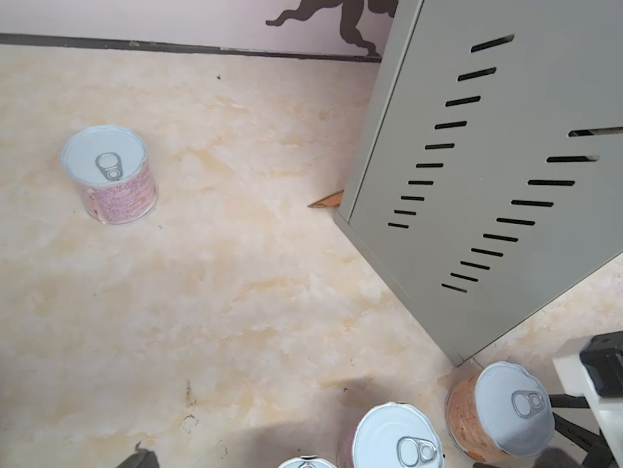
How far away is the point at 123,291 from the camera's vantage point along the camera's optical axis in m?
0.402

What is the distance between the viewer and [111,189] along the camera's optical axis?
1.297ft

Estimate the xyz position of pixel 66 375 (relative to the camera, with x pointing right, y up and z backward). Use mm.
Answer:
(-211, -115, -357)

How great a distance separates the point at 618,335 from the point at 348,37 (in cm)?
57.9

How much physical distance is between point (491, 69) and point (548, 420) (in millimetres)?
279

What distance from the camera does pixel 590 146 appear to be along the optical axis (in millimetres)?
207

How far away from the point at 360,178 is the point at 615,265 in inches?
15.16

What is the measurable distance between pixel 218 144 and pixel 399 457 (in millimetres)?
392

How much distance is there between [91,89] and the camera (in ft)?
1.752

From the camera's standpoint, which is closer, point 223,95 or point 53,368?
point 53,368

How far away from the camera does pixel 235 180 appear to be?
19.31 inches

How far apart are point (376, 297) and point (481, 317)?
123mm

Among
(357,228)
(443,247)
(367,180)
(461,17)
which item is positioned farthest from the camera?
(357,228)

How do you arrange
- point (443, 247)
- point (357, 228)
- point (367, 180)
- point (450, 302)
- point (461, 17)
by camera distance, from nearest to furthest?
point (461, 17) < point (443, 247) < point (450, 302) < point (367, 180) < point (357, 228)

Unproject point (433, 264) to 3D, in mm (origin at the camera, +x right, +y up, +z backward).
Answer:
(116, -27, -361)

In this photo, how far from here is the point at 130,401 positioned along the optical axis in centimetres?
35.3

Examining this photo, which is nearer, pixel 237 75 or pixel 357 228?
pixel 357 228

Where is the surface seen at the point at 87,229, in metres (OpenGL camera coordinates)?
(-0.231, 0.003, -0.431)

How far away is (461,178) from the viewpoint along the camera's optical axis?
0.293m

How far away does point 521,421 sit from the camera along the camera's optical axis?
32.1 cm

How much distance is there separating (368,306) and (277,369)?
0.117m

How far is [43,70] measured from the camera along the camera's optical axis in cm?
53.8

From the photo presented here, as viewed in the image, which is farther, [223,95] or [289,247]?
[223,95]
